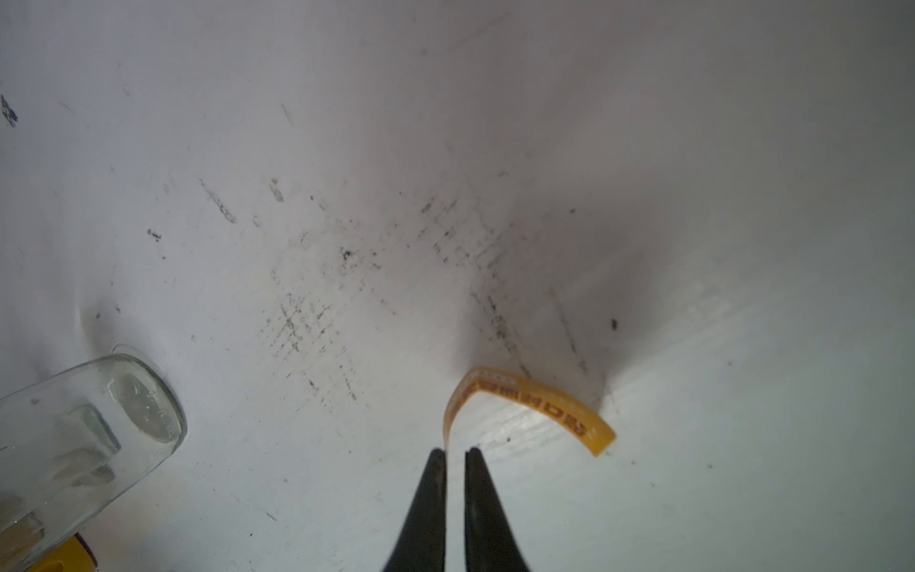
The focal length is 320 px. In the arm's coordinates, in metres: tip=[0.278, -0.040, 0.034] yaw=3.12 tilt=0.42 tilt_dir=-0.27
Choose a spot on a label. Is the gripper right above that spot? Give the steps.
Label: at (537, 401)
Going straight down, the gripper lands at: (483, 409)
Gap right in the image ≈ 0.019 m
Gap up in the image ≈ 0.012 m
Image right, in the arm's axes = (cos(yaw), sin(yaw)) = (cos(3.12), sin(3.12)) = (-1.000, 0.022)
Image up, in the arm's axes = (-sin(yaw), cos(yaw)) = (-0.022, -1.000)
Move = gap right · image right + gap up · image up = 0.019 · (-1.000, 0.022) + 0.012 · (-0.022, -1.000) = (-0.019, -0.012) m
Goal = tip + move = (0.278, -0.040) + (-0.019, -0.012) = (0.259, -0.052) m
Length of the move = √((-0.019)² + (-0.012)²) = 0.022 m
Lined up (within 0.02 m)? 0.022 ≥ 0.02, so no
